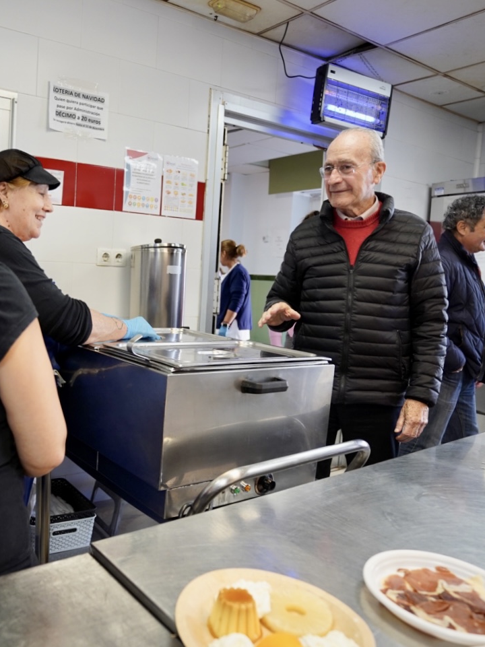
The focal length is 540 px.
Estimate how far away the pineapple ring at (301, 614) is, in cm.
58.6
